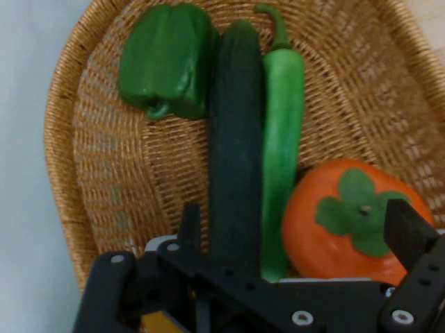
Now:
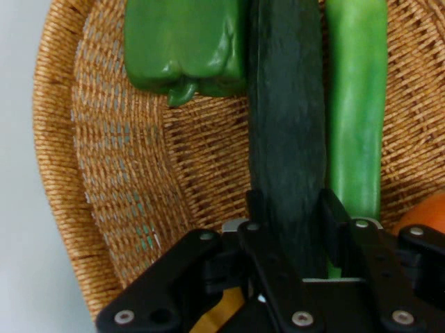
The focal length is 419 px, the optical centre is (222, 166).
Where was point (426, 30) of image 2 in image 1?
[331, 79]
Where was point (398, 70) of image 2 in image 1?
[311, 106]
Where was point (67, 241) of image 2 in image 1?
[61, 209]
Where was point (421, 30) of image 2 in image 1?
[328, 79]
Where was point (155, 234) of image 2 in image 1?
[128, 218]
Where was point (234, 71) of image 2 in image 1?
[191, 98]
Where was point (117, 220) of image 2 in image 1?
[99, 203]
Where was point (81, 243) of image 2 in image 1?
[71, 212]
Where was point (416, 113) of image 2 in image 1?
[322, 137]
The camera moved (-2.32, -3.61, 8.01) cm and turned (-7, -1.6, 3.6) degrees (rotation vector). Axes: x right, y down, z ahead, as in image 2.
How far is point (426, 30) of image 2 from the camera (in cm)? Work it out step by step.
Same point in image 1: (331, 79)
Lens distortion: small
With the camera's turn undone = (331, 79) rotated by (7, 1.6, -3.6) degrees = (340, 16)
Shift in x = 340 - 426 = -86 px
Pixels from centre = 340 - 222 = 118 px
Depth = (focal length * move right - pixels from centre * move ahead) / shift = (419 * (-2.32) - 118 * 8.01) / (-86) = (-972.08 - 945.18) / (-86) = -1917.26 / (-86) = 22.3 cm
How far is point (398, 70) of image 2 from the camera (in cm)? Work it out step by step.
Same point in image 1: (311, 106)
Lens distortion: small
With the camera's turn undone = (311, 106) rotated by (7, 1.6, -3.6) degrees = (320, 46)
Shift in x = 320 - 398 = -78 px
Pixels from centre = 320 - 222 = 98 px
Depth = (focal length * move right - pixels from centre * move ahead) / shift = (419 * (-2.32) - 98 * 8.01) / (-78) = (-972.08 - 784.98) / (-78) = -1757.06 / (-78) = 22.5 cm
